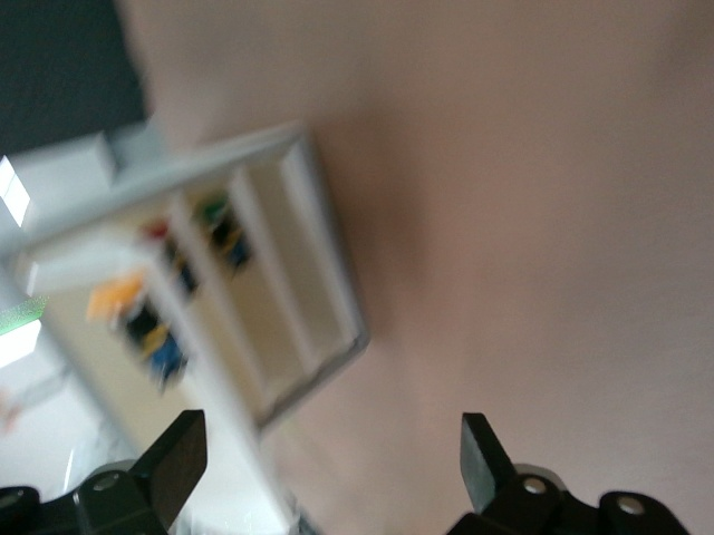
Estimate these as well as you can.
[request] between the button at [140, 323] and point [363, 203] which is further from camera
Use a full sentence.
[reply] Between the button at [140, 323] and point [363, 203], the greater distance from the camera belongs to point [363, 203].
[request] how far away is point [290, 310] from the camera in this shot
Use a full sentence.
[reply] The estimated depth of point [290, 310] from the camera is 48.6 centimeters.
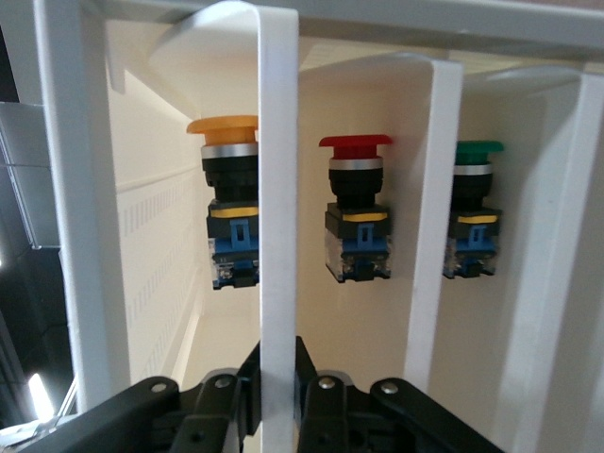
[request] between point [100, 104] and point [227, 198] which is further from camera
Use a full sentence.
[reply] Between point [100, 104] and point [227, 198], the greater distance from the camera belongs to point [227, 198].
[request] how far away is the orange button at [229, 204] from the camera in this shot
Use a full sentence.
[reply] The estimated depth of the orange button at [229, 204] from the camera is 17.6 centimeters.
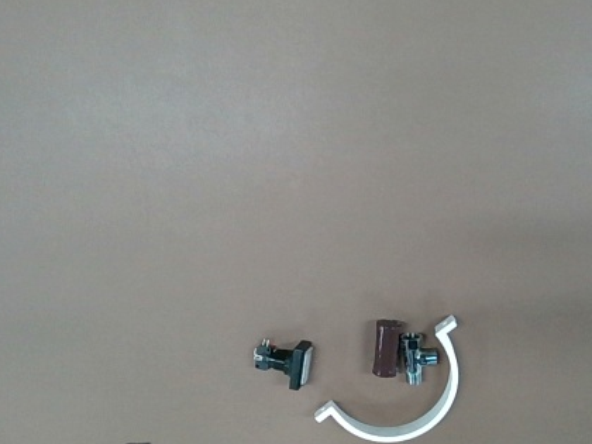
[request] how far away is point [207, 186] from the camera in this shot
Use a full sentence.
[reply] The estimated depth of point [207, 186] from the camera is 62.6 centimeters.
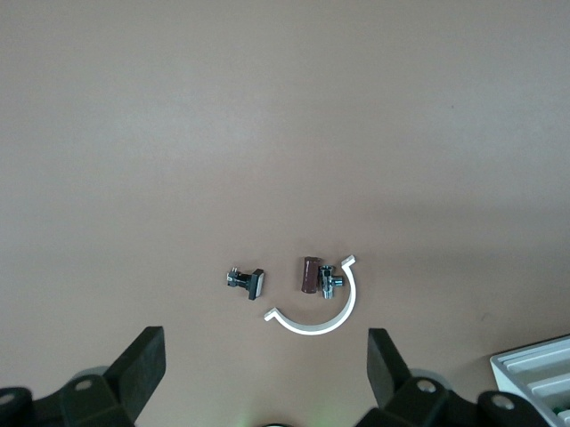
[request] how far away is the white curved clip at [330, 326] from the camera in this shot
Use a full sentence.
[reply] The estimated depth of the white curved clip at [330, 326] from the camera is 63.1 centimeters.
